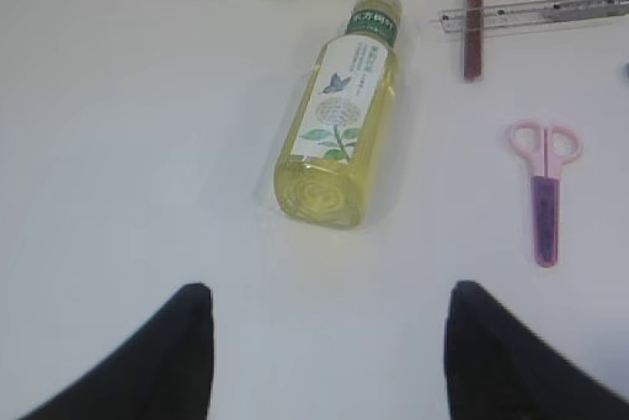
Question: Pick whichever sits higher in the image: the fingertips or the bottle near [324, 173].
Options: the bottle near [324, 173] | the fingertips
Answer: the bottle near [324, 173]

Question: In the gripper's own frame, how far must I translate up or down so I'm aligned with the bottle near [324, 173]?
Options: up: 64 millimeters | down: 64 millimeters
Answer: down: 64 millimeters

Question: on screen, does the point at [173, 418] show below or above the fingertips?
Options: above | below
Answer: below

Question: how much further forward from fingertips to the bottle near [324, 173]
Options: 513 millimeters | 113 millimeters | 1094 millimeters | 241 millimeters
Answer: 241 millimeters

